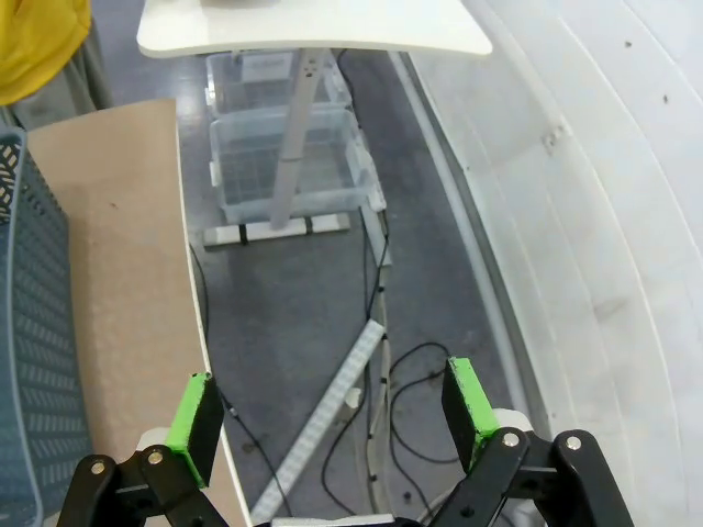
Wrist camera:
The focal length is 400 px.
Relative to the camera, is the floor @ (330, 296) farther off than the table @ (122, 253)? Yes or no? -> Yes.
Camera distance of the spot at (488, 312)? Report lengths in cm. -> 141.4 centimetres.
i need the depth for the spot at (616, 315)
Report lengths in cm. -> 93.3 centimetres.
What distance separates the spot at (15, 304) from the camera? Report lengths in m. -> 0.195 metres.
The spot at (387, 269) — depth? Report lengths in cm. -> 138.6 centimetres.
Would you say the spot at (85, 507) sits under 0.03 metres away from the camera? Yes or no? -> No.
